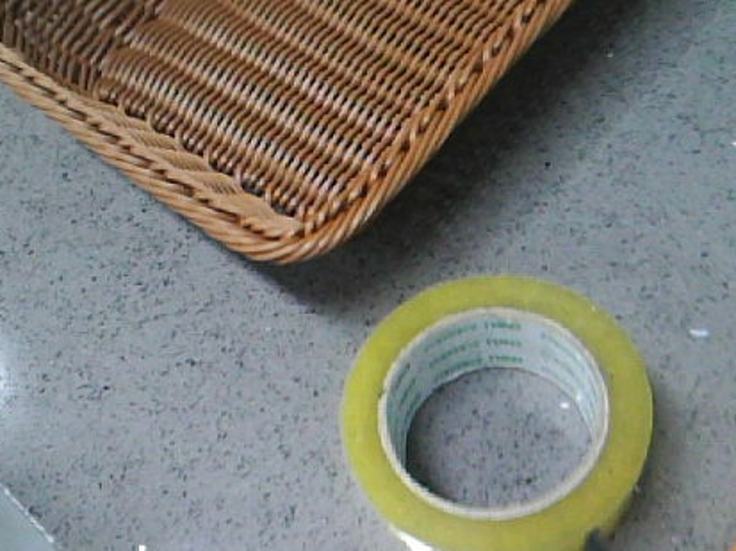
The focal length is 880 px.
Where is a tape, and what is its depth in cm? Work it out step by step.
Pixel: (482, 323)
Edge pixels: (385, 519), (615, 324)
Span in pixels = sqrt((615 - 385)**2 + (519 - 324)**2) = 302 px
Actual span ~ 10.9 cm
Depth = focal length * actual span / span in pixels = 880 * 10.9 / 302 = 31.8 cm
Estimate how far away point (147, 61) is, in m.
0.46
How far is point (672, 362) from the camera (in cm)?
36.0
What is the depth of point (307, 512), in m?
0.36
